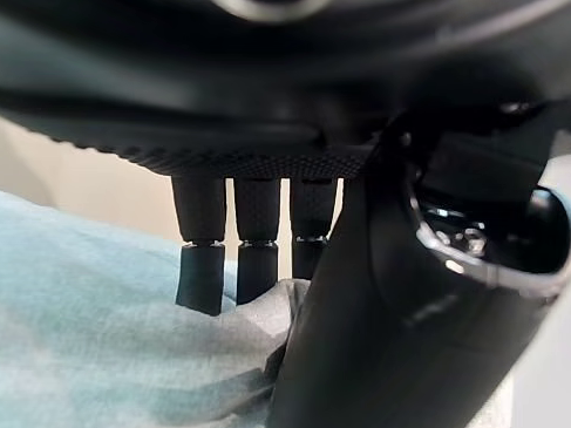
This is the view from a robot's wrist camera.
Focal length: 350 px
1. Which is further off, the spot at pixel (561, 67) or the spot at pixel (33, 391)?
A) the spot at pixel (561, 67)
B) the spot at pixel (33, 391)
B
2. Compute the depth of the spot at pixel (477, 321) in camera coordinates.
A) 0.097 metres
B) 0.136 metres
C) 0.050 metres
D) 0.070 metres
D
3. How far into the scene is the spot at pixel (252, 151), counting from the camera?
A) 0.041 metres
B) 0.029 metres
C) 0.081 metres
D) 0.058 metres
C
4. Depth of the spot at pixel (457, 251) from the viewer?
A) 0.033 metres
B) 0.048 metres
C) 0.068 metres
D) 0.098 metres
C
5. What's the distance from my viewpoint to the spot at pixel (172, 154)?
A) 0.077 metres
B) 0.045 metres
A
6. Not the pixel distance, the real one: how far is the spot at pixel (366, 198) from the spot at pixel (252, 151)?
A) 0.052 metres
B) 0.028 metres
B
